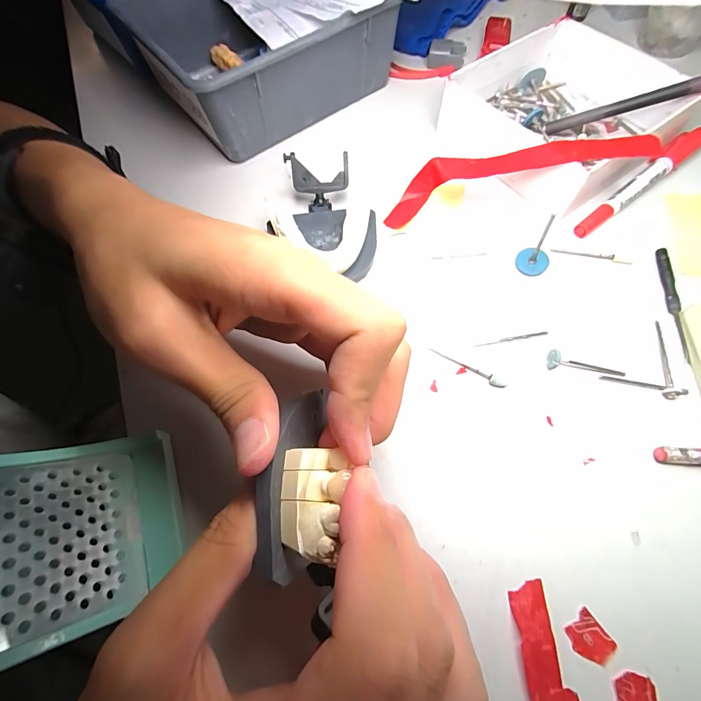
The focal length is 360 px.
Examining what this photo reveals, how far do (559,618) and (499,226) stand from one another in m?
0.220

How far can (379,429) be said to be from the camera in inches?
5.30

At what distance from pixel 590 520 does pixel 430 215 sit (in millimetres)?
200

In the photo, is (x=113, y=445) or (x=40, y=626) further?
(x=113, y=445)

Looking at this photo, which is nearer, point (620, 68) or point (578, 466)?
point (578, 466)

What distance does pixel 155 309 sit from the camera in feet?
0.377

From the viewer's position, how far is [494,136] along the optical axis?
0.861 feet

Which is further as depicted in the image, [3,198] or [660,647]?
[3,198]

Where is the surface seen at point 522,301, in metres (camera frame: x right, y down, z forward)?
(0.106, -0.030, 0.222)

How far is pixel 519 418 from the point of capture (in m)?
0.193

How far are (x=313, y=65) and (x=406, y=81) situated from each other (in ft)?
0.364

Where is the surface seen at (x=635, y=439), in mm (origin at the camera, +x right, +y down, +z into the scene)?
(146, 45, 184)

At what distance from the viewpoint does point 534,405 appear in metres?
0.194

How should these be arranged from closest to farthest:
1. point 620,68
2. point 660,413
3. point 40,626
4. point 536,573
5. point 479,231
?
point 40,626, point 536,573, point 660,413, point 479,231, point 620,68

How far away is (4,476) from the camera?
0.487 ft

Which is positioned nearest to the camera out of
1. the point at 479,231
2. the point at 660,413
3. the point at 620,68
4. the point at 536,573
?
the point at 536,573

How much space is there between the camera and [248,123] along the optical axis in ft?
0.845

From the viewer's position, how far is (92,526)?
158 mm

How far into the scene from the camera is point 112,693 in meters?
0.091

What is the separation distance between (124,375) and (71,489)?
74 mm

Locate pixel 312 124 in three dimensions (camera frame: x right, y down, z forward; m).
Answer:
(-0.031, -0.187, 0.298)

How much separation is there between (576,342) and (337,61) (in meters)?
0.254

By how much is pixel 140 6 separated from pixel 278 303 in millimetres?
343
